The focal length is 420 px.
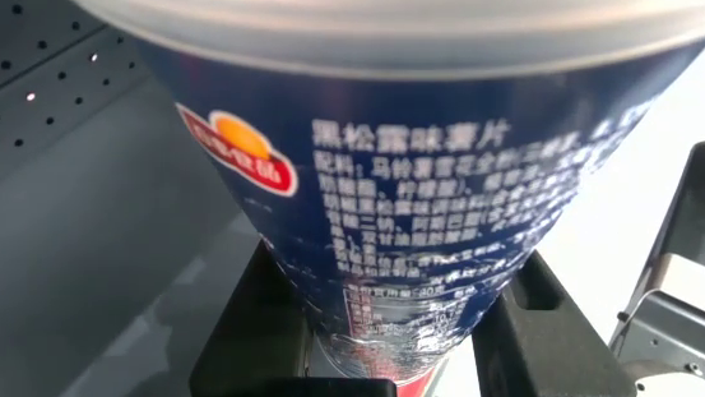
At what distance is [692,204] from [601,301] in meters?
0.153

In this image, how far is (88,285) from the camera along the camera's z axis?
0.802 ft

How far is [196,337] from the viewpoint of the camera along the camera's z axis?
23.5 cm

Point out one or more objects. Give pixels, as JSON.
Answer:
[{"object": "can", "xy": [417, 211]}]

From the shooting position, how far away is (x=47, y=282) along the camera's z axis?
0.243 meters

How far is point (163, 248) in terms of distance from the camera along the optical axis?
262 millimetres

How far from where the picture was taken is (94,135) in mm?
302

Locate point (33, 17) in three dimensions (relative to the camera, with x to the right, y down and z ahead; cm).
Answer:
(-19.4, -11.0, 25.2)

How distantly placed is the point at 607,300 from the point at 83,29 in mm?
518

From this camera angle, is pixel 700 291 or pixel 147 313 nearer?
pixel 147 313

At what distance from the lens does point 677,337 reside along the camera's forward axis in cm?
38.3

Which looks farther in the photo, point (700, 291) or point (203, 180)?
point (700, 291)

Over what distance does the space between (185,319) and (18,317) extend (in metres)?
0.091

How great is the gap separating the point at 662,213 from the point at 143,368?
549 millimetres

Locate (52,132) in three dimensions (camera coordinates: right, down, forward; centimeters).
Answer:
(-21.3, -4.7, 29.4)

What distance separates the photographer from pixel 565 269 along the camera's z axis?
0.432 m

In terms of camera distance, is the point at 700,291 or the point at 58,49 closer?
the point at 58,49

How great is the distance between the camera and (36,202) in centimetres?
27.1
